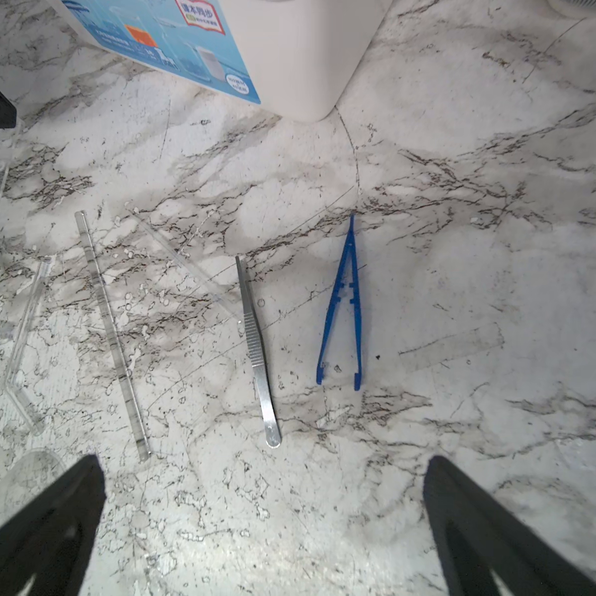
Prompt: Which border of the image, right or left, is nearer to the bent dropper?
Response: left

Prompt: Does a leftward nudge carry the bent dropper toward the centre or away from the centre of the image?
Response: away from the centre

